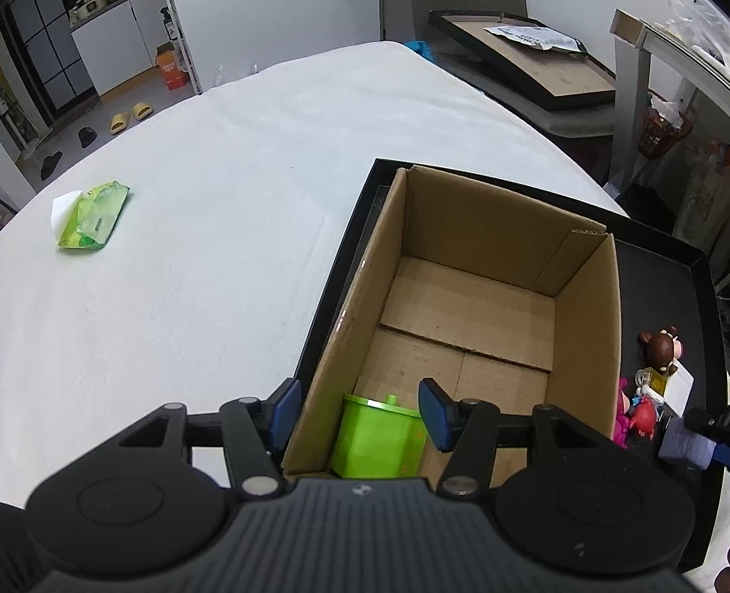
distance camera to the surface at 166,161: 15.9 inches
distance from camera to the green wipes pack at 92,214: 12.3 inches
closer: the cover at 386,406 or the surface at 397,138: the cover at 386,406
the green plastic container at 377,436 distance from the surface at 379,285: 3.6 inches
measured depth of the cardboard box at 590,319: 7.5 inches
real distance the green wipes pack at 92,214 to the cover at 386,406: 16.0 inches
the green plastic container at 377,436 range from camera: 6.7 inches
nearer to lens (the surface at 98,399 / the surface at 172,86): the surface at 98,399
